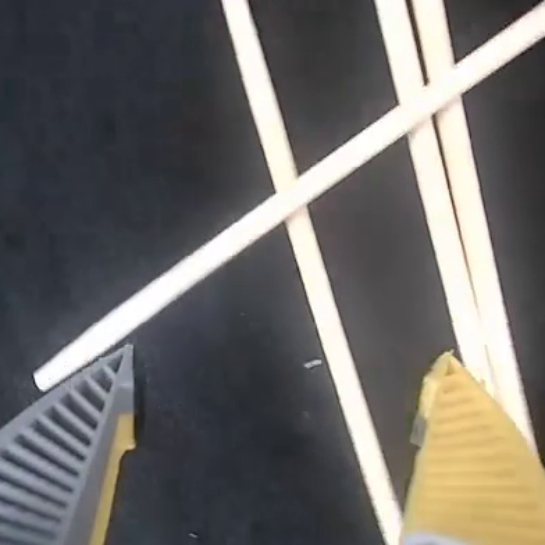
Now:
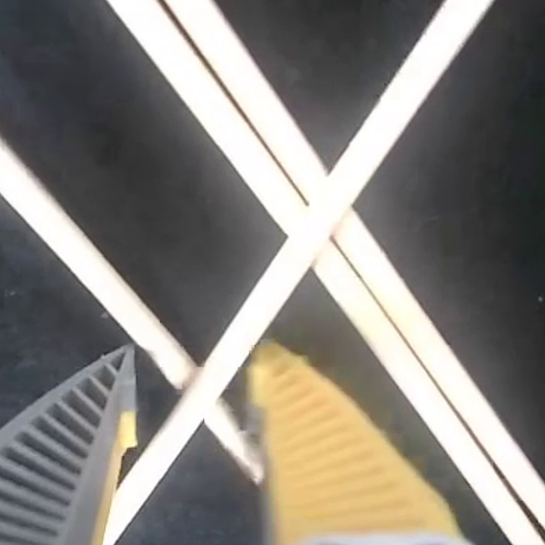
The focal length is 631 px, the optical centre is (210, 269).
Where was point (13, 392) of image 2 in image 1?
[197, 392]
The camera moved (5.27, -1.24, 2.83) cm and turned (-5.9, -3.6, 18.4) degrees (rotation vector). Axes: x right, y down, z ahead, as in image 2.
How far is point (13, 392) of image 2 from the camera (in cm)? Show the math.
Same point in image 1: (197, 392)
Lens distortion: small
Corrected for the turn = (197, 392) rotated by (5.9, 3.6, -18.4) degrees = (265, 319)
Shift in x = 265 - 13 = 252 px
Pixels from centre = 265 - 210 = 55 px
Depth = (focal length * move right - pixels from centre * move ahead) / shift = (631 * 5.27 - 55 * 2.83) / 252 = (3325.37 - 155.65) / 252 = 3169.72 / 252 = 12.6 cm
